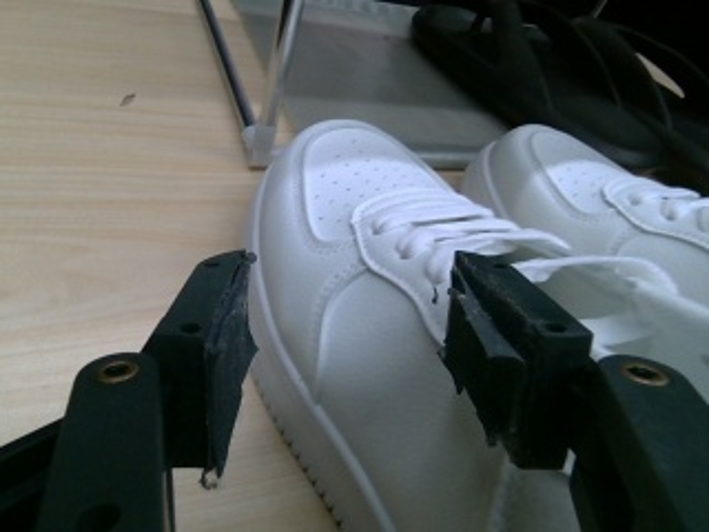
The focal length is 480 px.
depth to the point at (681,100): 0.45 m
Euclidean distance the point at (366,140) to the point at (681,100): 0.38 m
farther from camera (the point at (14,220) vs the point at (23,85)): the point at (23,85)
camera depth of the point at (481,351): 0.08 m
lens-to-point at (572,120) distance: 0.36 m
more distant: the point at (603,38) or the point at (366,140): the point at (603,38)
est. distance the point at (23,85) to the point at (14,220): 0.11 m
